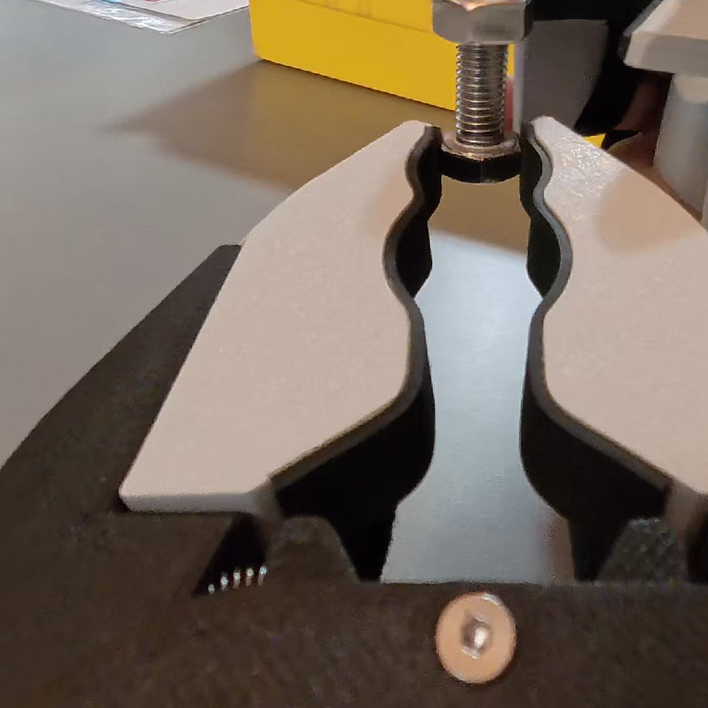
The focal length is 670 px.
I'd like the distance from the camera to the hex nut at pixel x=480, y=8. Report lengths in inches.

4.0 in

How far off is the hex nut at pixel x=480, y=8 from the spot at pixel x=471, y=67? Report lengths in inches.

0.5 in

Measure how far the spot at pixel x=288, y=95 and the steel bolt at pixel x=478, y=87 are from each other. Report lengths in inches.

13.5 in

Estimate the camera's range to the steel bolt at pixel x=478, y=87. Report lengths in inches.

4.5 in

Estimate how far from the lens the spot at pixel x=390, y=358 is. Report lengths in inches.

3.2 in

